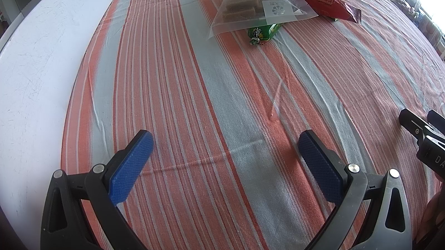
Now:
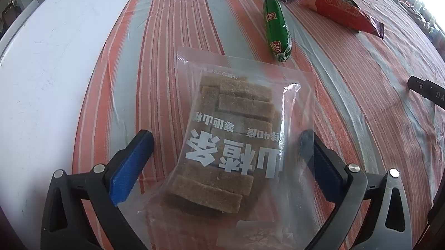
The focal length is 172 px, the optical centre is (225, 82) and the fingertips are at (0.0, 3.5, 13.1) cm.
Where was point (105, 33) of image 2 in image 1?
[86, 42]
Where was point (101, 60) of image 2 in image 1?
[82, 68]
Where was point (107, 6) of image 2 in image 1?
[86, 15]
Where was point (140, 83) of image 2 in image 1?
[116, 86]
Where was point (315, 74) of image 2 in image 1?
[286, 64]
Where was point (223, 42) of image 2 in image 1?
[193, 42]
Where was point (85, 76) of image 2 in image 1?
[69, 84]
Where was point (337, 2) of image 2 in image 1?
out of view
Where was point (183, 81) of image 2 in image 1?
[155, 82]
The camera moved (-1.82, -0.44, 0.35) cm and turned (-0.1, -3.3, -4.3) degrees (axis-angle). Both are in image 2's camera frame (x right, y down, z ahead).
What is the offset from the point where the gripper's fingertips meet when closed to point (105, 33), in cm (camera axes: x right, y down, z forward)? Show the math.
Match in image 1: (86, 42)
Lens distortion: too large to triangulate
Depth by eye ≈ 17.9 cm
Right of the camera ≈ -15.7 cm
Down from the camera ≈ -6.4 cm
Offset = (right, down, depth) - fingertips = (-15.7, -6.4, 17.9) - (0.0, 3.5, 13.1) = (-15.7, -9.9, 4.8) cm
Between the fingers? no
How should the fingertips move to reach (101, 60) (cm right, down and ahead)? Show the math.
Match in image 1: (82, 68)
Lens distortion: too large to triangulate
Depth by eye ≈ 16.0 cm
Right of the camera ≈ -14.3 cm
Down from the camera ≈ -2.5 cm
Offset = (right, down, depth) - fingertips = (-14.3, -2.5, 16.0) - (0.0, 3.5, 13.1) = (-14.3, -6.0, 2.9) cm
Between the fingers? no
